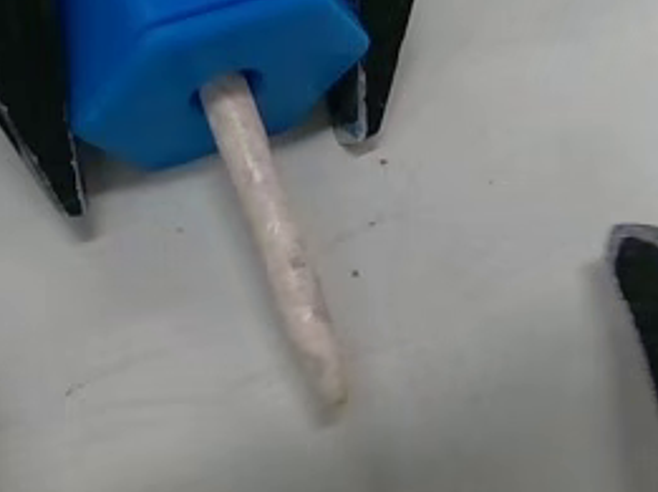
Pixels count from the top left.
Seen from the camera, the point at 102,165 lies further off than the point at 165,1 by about two centimetres.
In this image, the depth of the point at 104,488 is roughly ten centimetres.
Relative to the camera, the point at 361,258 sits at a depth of eleven centimetres.
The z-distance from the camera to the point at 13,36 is nine centimetres.
